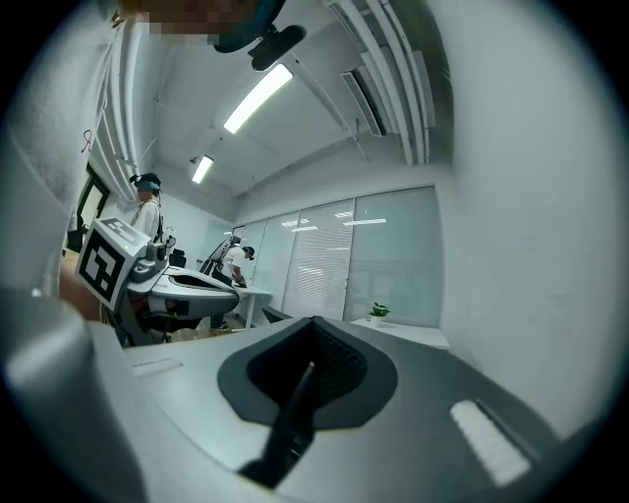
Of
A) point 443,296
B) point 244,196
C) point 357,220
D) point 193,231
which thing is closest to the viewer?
point 443,296

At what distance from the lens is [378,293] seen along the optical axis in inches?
68.10

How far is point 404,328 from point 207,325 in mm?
3154

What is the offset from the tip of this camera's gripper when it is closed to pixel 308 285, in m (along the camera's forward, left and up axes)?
(2.291, 0.125, -0.557)

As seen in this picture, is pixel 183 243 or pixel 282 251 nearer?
pixel 282 251

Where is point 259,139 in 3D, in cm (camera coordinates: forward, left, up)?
(259.6, 118.2, 230.7)

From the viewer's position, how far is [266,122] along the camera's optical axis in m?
2.208

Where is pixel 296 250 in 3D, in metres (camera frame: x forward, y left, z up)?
(2.782, 0.375, -0.030)

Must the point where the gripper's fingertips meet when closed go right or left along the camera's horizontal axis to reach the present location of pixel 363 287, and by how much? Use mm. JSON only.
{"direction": "right", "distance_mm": 626}

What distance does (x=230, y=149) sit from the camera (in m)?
2.869

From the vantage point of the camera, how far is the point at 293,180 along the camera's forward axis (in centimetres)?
350.7

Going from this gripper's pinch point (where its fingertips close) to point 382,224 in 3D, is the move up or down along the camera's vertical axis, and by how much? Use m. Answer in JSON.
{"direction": "up", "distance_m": 0.385}

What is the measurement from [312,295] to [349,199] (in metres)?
1.679

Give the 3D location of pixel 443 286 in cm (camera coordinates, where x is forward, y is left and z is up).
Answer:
(131.0, -140.5, -41.9)

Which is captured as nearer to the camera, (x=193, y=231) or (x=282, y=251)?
(x=282, y=251)

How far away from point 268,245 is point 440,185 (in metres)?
3.406

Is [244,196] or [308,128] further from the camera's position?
[244,196]

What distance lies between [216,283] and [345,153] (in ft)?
10.922

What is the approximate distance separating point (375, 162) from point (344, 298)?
2278 mm

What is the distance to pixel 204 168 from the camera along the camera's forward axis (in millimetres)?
2638

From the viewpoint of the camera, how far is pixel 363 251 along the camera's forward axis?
200.5 cm

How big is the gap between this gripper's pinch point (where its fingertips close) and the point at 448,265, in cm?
190.0

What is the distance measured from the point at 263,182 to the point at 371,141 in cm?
320.6

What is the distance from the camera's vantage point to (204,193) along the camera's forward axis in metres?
4.174

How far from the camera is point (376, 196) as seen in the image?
2095mm

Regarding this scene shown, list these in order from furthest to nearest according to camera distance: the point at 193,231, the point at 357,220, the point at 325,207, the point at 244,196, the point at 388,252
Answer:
the point at 244,196, the point at 193,231, the point at 325,207, the point at 357,220, the point at 388,252

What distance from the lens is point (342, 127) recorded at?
217.6 cm
